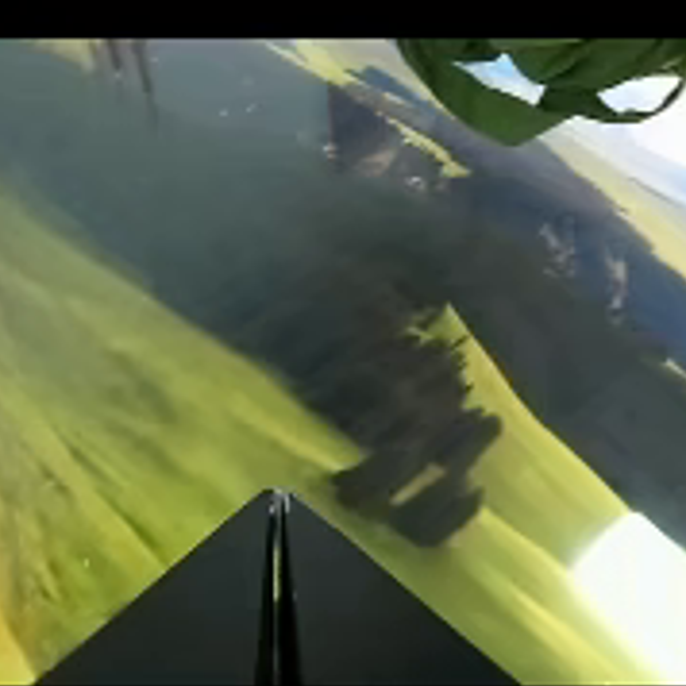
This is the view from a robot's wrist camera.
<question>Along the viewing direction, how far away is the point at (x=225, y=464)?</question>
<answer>48.7 cm</answer>
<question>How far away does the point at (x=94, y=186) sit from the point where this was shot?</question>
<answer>59.3 cm</answer>
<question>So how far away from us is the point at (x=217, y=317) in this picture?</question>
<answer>53.8 cm</answer>
